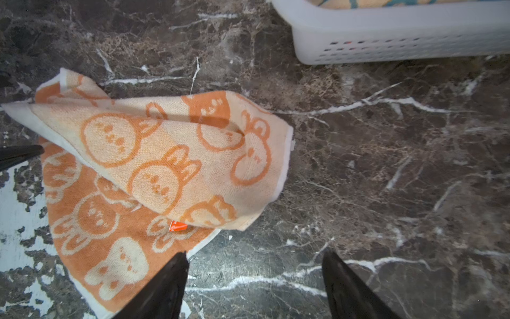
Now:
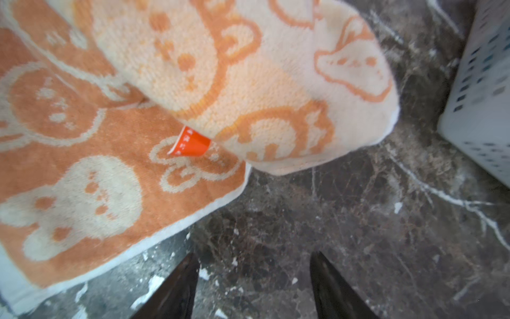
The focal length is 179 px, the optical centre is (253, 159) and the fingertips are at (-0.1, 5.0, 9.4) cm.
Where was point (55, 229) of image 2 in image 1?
[111, 282]
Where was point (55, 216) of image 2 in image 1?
[109, 276]
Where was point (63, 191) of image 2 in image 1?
[110, 261]
